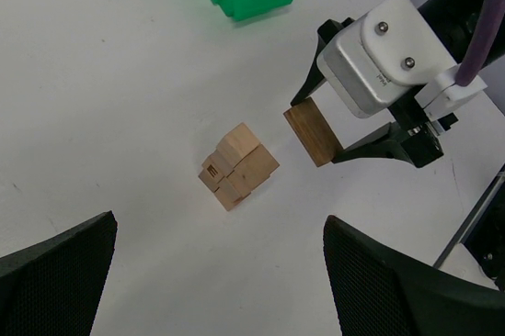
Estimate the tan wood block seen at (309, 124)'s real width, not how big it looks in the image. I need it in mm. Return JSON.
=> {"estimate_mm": 27}
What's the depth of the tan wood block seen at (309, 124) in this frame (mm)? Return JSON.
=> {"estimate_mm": 321}
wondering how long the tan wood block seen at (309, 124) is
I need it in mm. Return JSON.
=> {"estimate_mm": 57}
